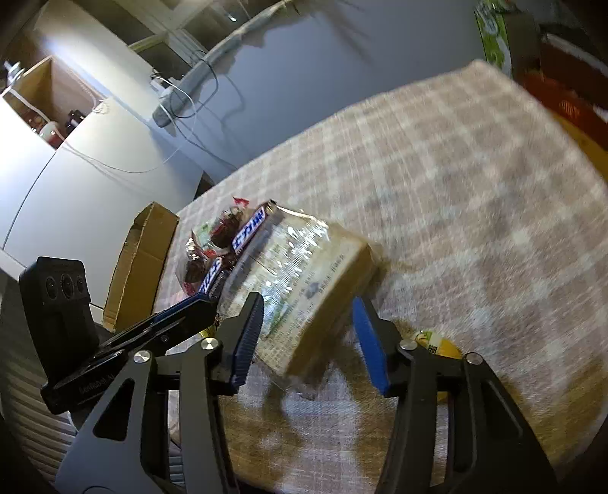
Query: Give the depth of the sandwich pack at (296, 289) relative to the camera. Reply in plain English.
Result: Somewhere near 14.8 centimeters.
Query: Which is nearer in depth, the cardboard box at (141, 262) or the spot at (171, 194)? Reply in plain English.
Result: The cardboard box at (141, 262).
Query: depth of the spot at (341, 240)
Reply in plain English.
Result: Looks like 14.6 centimeters.
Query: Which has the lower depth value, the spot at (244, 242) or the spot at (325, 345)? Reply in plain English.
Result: The spot at (325, 345) is closest.
